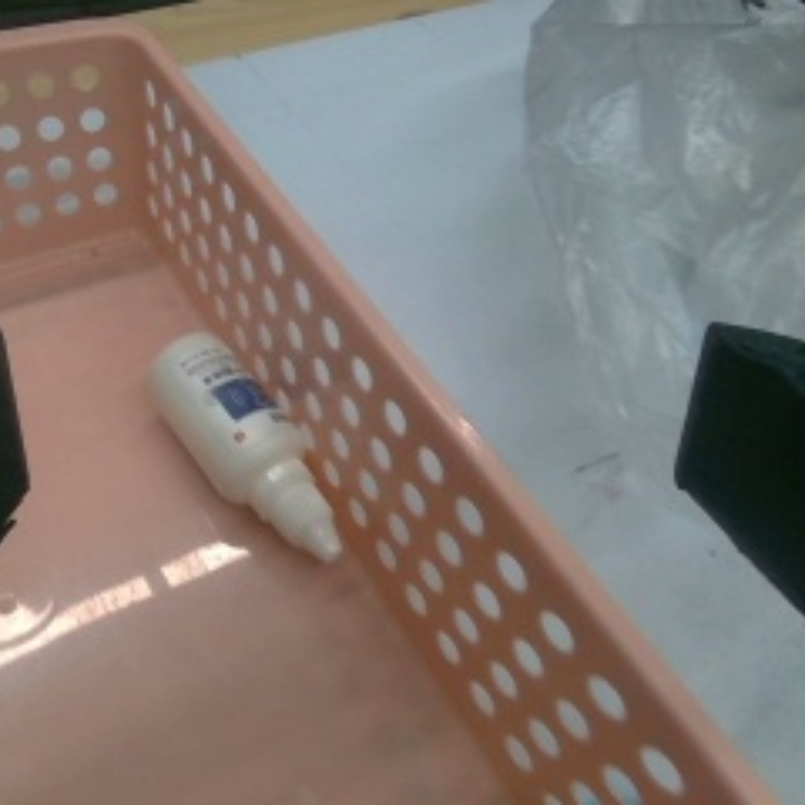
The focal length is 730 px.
Which of the image's two halves, right or left, should you print if you want the small white dropper bottle near 233,427 out of the print? right
To reach the pink perforated basket near 176,665 from the image centre, should the gripper move towards or away from the image's left edge? towards
